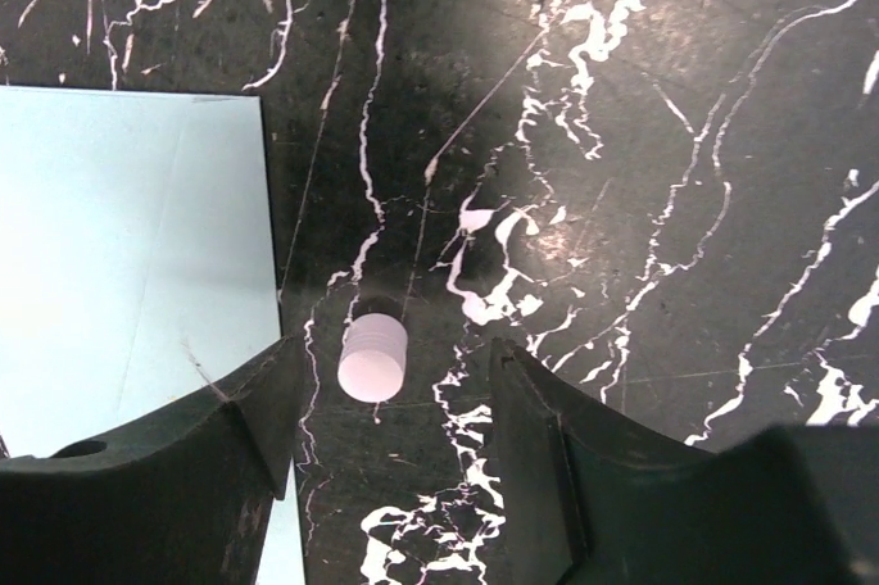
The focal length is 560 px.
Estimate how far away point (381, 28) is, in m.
0.139
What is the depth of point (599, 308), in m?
0.176
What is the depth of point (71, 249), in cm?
16.9
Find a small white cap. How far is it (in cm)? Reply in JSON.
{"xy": [375, 344], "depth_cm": 16.5}
